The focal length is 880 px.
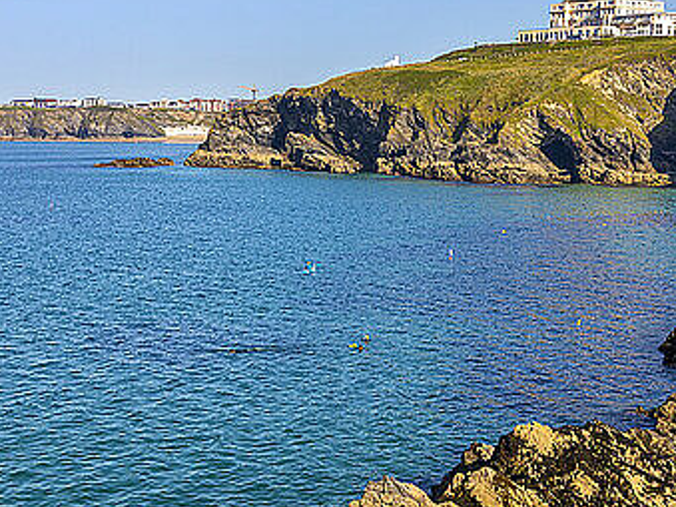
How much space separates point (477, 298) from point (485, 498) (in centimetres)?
4704

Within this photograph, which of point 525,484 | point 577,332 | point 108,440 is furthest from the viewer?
point 577,332

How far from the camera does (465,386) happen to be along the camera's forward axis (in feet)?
178

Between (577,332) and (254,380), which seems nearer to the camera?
(254,380)

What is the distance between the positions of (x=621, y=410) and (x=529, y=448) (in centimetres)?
1454

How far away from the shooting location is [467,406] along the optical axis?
50.5 meters

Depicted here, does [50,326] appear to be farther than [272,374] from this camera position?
Yes

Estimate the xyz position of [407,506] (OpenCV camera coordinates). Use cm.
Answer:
(236, 857, 2993)

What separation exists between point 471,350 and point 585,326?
1146 centimetres

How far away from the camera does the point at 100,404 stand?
50.2 metres

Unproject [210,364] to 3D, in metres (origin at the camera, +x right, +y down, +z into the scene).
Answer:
(-8.47, 7.36, 58.22)

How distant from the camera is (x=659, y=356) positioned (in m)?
60.4

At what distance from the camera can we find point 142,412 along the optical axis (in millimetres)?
48881

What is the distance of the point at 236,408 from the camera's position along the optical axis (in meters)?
49.8

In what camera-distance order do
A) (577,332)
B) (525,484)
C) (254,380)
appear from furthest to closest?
(577,332), (254,380), (525,484)

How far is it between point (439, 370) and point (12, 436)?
2646 centimetres

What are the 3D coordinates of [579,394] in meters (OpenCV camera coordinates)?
(14.28, 8.34, 52.34)

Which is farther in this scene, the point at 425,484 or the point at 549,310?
the point at 549,310

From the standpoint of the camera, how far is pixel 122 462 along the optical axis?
42.4 metres

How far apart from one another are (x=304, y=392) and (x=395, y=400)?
220 inches

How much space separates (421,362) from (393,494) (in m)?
28.6

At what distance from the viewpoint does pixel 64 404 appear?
50.2m

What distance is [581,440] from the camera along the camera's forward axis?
3847 cm
